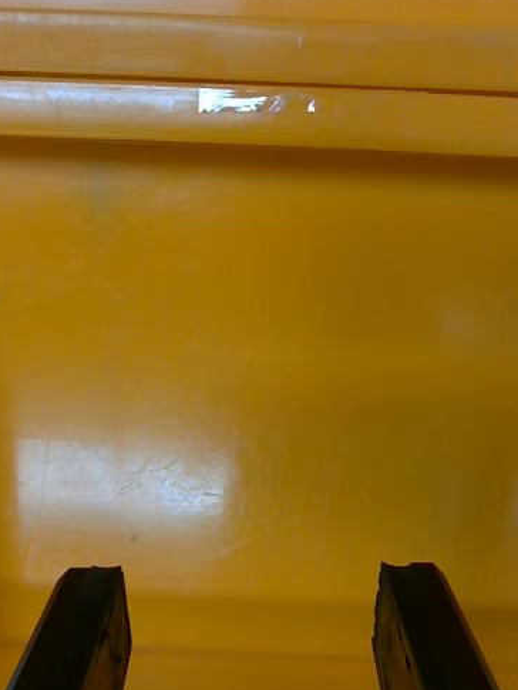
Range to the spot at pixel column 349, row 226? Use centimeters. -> 22.2
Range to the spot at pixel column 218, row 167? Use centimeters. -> 21.3
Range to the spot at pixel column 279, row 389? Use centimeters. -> 25.0
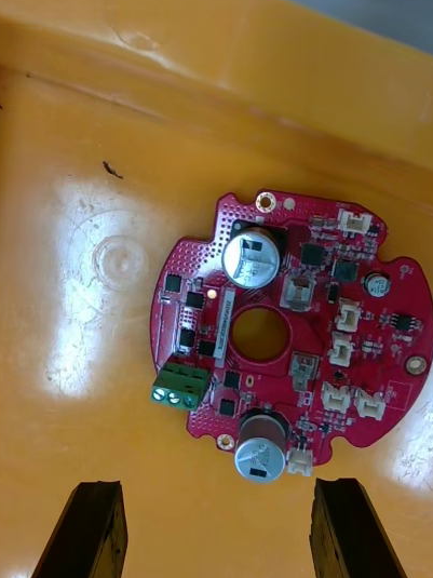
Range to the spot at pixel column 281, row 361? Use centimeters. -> 13.9
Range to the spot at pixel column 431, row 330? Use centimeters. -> 12.8
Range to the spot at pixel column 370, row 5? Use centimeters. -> 11.8
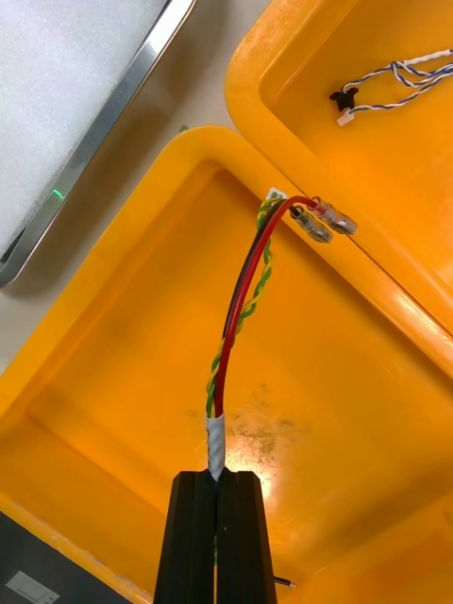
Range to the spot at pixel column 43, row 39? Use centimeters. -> 21.6
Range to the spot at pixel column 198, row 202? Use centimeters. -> 24.1
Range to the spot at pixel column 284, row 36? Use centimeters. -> 15.0
